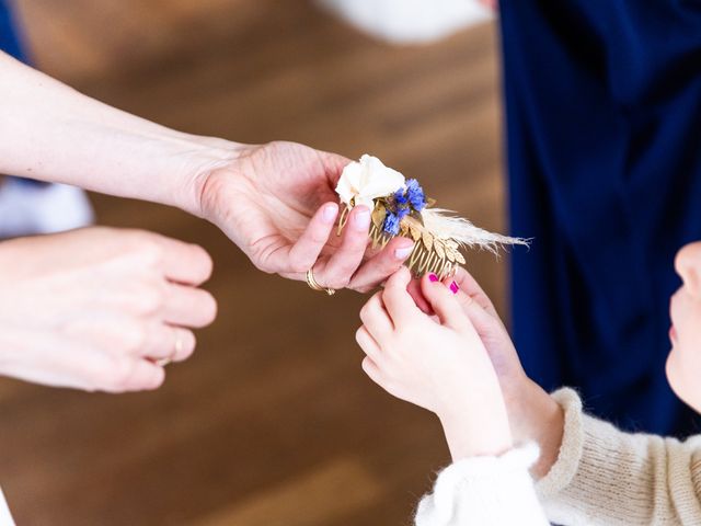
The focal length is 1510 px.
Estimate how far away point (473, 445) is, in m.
0.894
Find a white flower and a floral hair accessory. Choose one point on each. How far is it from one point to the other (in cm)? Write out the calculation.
White flower: at (367, 182), depth ~ 97.1 cm
Floral hair accessory: at (411, 218), depth ~ 99.4 cm
Difference in the image plane ~ 3.7 cm
Depth difference = 99.4 - 97.1 = 2.3 cm
Distance = sqrt(difference in the image plane**2 + depth difference**2) = sqrt(3.7**2 + 2.3**2) = 4.4 cm
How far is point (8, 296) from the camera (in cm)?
95.3
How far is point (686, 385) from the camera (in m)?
0.909
